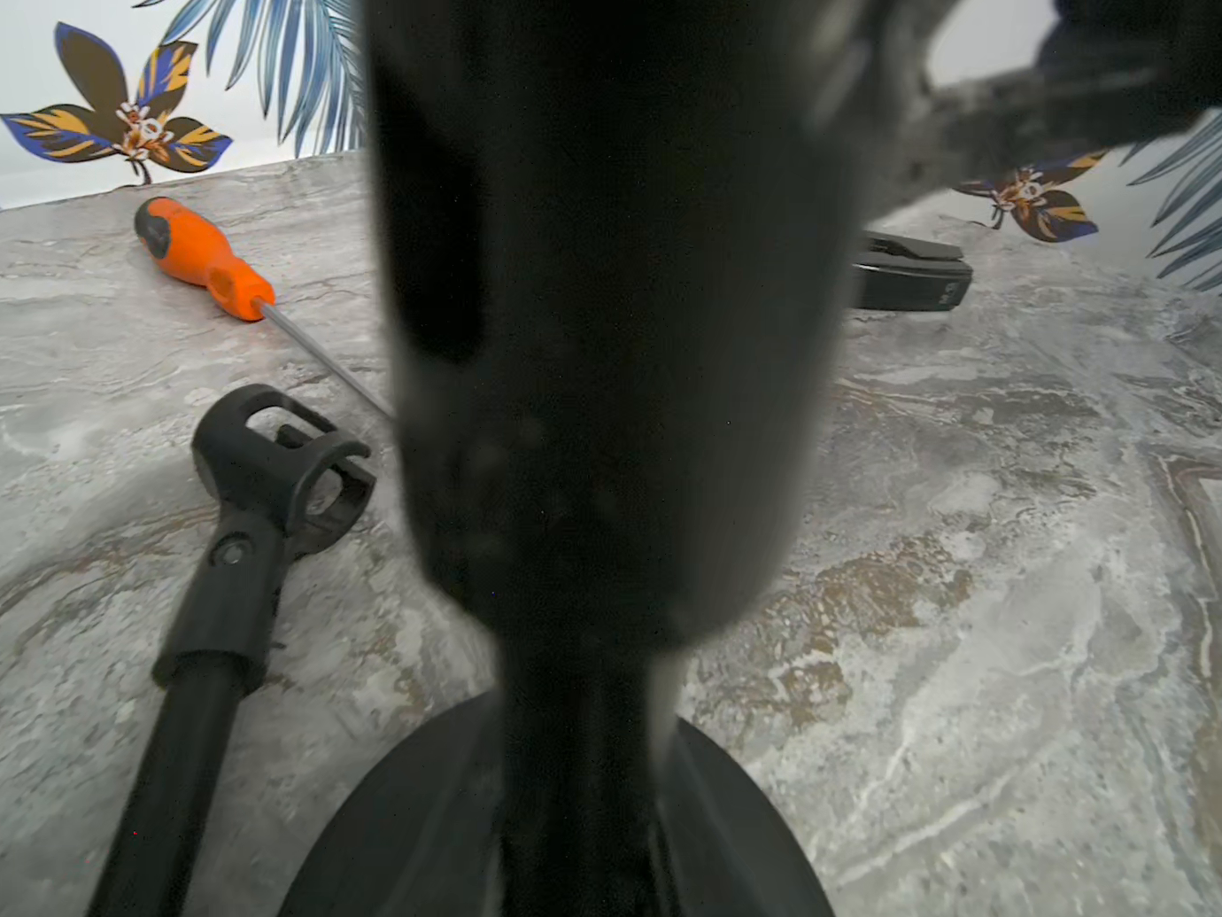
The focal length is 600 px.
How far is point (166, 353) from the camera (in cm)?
26.6
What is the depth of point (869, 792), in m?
0.15
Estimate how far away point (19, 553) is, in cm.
18.2
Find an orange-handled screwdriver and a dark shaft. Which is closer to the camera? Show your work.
Orange-handled screwdriver: pixel (186, 243), depth ≈ 29.6 cm
Dark shaft: pixel (150, 859), depth ≈ 11.4 cm
Compare the depths: 11.4 < 29.6
Answer: dark shaft
